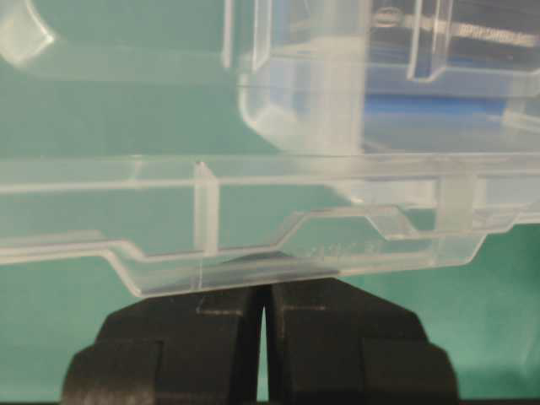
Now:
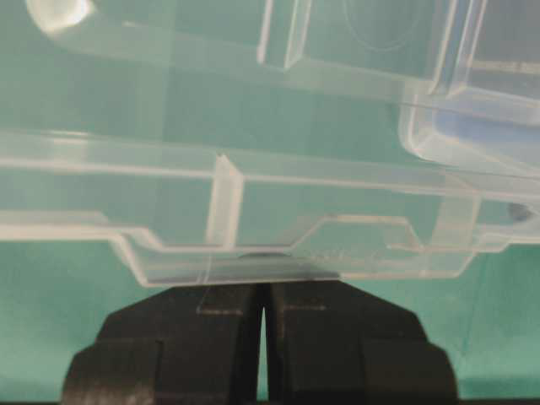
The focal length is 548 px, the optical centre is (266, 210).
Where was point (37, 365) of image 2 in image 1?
out of view
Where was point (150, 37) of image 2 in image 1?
out of view
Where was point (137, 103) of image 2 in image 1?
out of view
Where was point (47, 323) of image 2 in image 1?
out of view
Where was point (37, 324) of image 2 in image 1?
out of view
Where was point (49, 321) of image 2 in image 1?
out of view
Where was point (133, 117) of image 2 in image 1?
out of view
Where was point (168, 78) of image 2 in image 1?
out of view
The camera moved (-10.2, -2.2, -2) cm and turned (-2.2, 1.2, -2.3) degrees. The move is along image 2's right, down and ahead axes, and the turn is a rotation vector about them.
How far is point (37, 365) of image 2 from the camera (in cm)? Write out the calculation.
In image 1: out of view, so can't triangulate
Depth ≈ 34.4 cm
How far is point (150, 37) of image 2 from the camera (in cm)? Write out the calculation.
In image 1: out of view, so can't triangulate
Depth ≈ 30.2 cm
